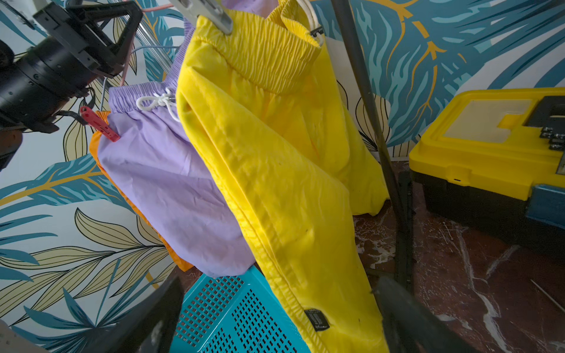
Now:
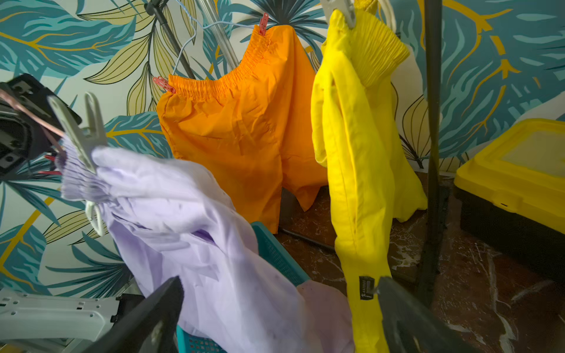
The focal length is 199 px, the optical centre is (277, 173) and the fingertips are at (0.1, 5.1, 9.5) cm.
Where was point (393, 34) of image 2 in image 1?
[290, 33]
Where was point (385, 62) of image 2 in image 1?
[290, 64]
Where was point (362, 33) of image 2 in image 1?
[247, 37]
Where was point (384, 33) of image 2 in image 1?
[276, 33]
